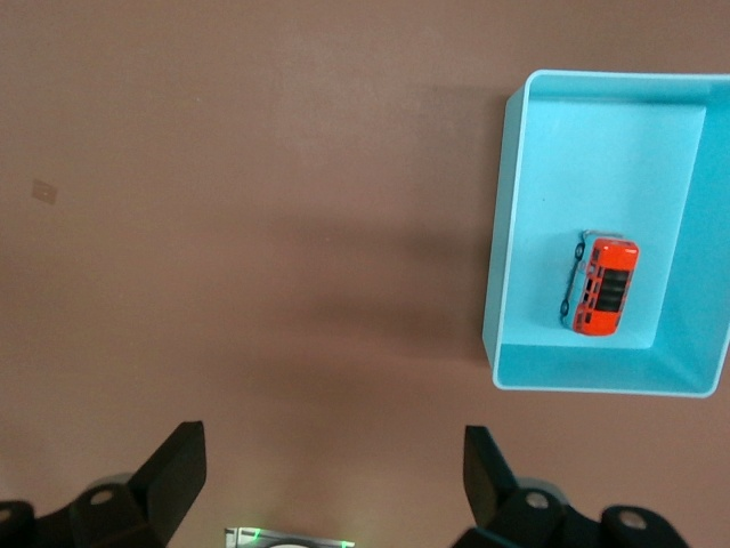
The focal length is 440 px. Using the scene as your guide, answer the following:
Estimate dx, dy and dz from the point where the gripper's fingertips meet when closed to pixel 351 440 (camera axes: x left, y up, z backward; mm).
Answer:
(12, -171, -454)

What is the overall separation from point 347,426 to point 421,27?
1.663 feet

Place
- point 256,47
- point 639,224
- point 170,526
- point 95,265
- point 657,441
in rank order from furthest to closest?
point 657,441 → point 95,265 → point 639,224 → point 256,47 → point 170,526

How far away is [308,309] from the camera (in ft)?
1.872

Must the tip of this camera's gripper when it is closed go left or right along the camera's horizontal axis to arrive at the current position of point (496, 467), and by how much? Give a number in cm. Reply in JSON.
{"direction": "right", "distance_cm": 4.6}

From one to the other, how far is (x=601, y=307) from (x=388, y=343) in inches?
10.08

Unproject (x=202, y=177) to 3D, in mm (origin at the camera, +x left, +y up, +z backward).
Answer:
(200, 119, -532)

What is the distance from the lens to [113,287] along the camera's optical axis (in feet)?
1.875

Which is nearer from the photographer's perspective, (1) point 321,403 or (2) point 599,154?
(2) point 599,154

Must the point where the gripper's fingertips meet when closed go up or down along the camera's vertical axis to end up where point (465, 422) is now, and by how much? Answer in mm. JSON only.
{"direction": "down", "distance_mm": 143}

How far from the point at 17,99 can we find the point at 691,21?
767 millimetres

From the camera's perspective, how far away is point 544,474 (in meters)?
0.623

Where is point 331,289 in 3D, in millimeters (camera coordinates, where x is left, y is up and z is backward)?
(46, -17, -563)

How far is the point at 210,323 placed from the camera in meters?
0.580

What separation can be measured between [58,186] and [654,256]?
2.424 feet

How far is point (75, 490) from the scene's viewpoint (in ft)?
2.150

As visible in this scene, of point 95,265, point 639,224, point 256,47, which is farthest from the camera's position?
point 95,265

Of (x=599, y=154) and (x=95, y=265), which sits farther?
(x=95, y=265)

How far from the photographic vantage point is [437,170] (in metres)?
0.522

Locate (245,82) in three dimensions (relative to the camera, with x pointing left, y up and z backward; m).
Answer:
(0.140, 0.221, -0.504)

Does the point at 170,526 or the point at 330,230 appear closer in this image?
the point at 170,526

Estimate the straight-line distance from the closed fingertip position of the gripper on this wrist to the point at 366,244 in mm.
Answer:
395

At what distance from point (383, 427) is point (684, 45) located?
1.906 ft

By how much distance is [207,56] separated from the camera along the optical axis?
49.8cm

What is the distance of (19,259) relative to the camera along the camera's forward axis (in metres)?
0.566

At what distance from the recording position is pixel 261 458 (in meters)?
0.630

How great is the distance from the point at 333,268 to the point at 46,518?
0.458 m
